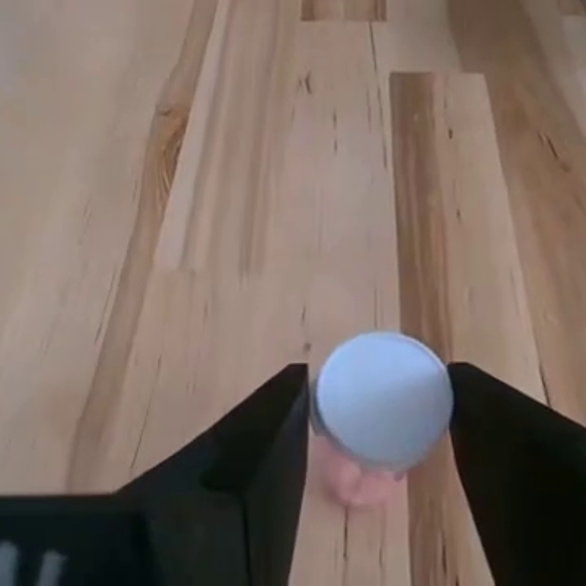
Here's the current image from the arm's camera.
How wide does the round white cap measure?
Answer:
1.0 inches
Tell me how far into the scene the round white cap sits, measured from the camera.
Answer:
3.8 inches
